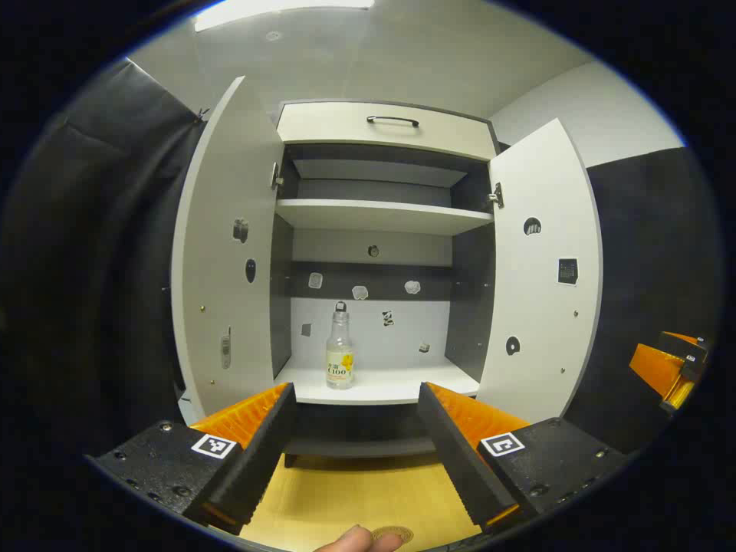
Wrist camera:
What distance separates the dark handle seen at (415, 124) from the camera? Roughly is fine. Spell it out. forty-four centimetres
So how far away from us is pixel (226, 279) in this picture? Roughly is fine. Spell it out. twenty-six centimetres
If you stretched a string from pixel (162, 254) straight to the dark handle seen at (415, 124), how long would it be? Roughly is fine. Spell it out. eighty-three centimetres
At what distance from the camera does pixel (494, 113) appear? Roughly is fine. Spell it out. one hundred sixty-nine centimetres
